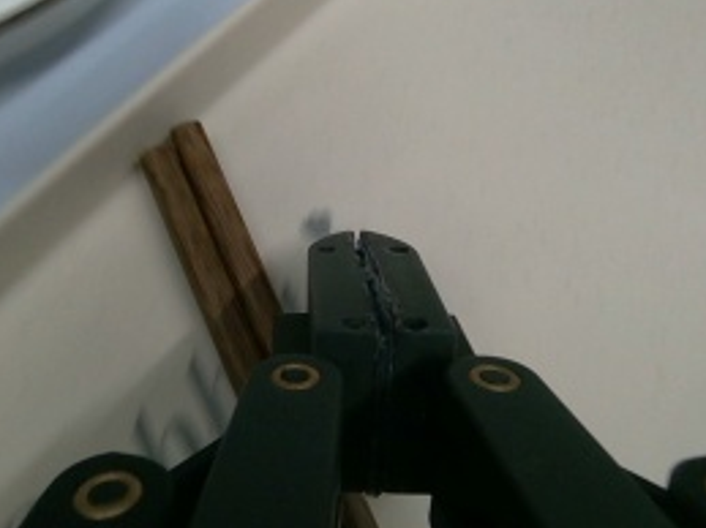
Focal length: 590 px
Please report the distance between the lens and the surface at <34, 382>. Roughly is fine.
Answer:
10 centimetres, roughly.
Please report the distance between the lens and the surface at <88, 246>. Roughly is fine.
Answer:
11 centimetres, roughly.
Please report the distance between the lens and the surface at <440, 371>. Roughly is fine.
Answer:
8 centimetres, roughly.
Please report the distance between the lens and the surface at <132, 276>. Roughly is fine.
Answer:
11 centimetres, roughly.
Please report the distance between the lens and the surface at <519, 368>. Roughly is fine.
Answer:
7 centimetres, roughly.
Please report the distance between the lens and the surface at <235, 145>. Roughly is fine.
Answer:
12 centimetres, roughly.
